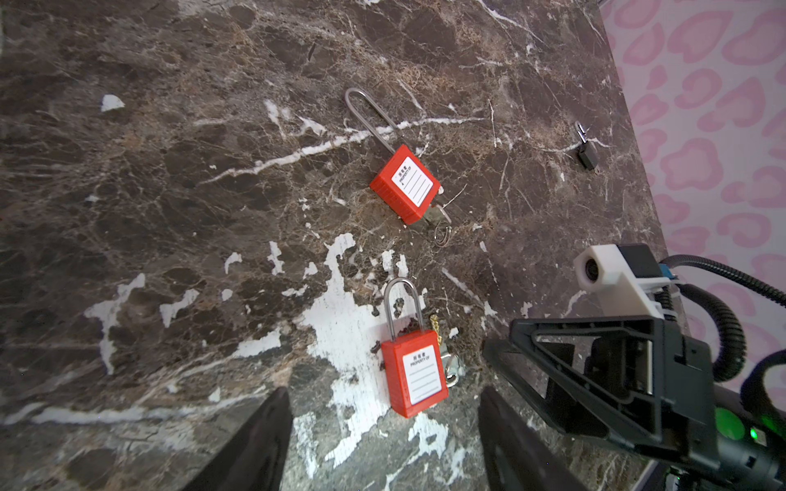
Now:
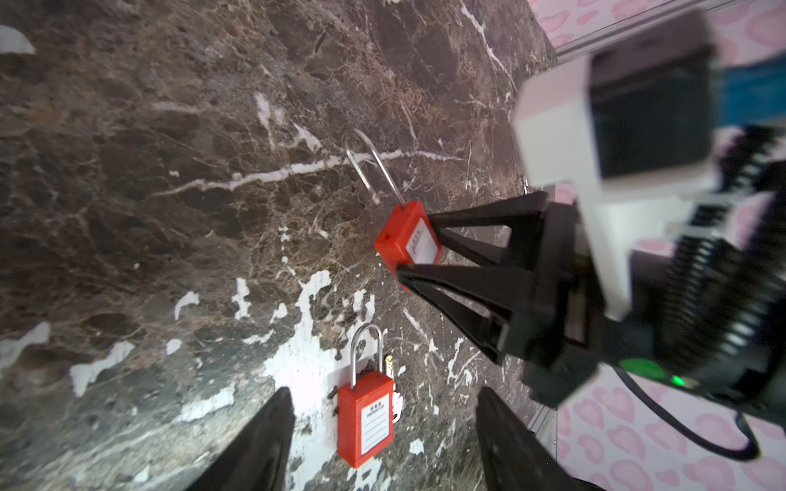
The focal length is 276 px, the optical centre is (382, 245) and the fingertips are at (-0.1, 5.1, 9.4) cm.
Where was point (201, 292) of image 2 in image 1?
[242, 253]
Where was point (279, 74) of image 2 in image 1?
[281, 83]
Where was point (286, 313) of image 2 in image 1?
[317, 271]
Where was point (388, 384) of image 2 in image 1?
[429, 336]
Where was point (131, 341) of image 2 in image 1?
[196, 289]
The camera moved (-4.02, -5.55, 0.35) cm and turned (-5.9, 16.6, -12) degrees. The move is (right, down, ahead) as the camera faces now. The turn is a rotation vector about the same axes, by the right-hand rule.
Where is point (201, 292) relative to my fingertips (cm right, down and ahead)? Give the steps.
In image 1: (242, 253)
Lens distortion: small
Corrected for the turn = (242, 253) rotated by (5.9, -16.6, 12) degrees = (124, 177)
Disparity in y = 177 − 292 = -115 px
Pixels from centre = 177 − 245 = -68 px
Depth = (focal length × move down − pixels from centre × move ahead) ÷ disparity = (276 × (-5.55) − (-68) × 0.35) ÷ (-115) = (-1531.8 − (-23.8)) ÷ (-115) = -1508 ÷ (-115) = 13.1 cm
Right of the camera = (x − centre x) × depth ÷ focal length = (201 − 382) × 13.1 ÷ 276 = -8.6 cm
Down from the camera = (y − centre y) × depth ÷ focal length = (292 − 245) × 13.1 ÷ 276 = 2.2 cm
Offset = (right, down, depth) − fingertips = (-8.6, 2.2, 13.1) − (-0.1, 5.1, 9.4) = (-8.5, -2.9, 3.7) cm
Is that point where the fingertips would close? no
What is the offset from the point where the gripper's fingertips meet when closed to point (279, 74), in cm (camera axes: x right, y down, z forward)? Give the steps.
In image 1: (281, 83)
Lens distortion: small
Corrected for the turn = (281, 83) rotated by (5.9, -16.6, 12) degrees = (215, -20)
Disparity in y = -20 − 74 = -94 px
Pixels from centre = -20 − 245 = -265 px
Depth = (focal length × move down − pixels from centre × move ahead) ÷ disparity = (276 × (-5.55) − (-265) × 0.35) ÷ (-94) = (-1531.8 − (-92.75)) ÷ (-94) = -1439.05 ÷ (-94) = 15.3 cm
Right of the camera ≈ -5.7 cm
Down from the camera ≈ -8.9 cm
Offset = (right, down, depth) − fingertips = (-5.7, -8.9, 15.3) − (-0.1, 5.1, 9.4) = (-5.6, -14.0, 5.9) cm
Is that point where the fingertips would close? no
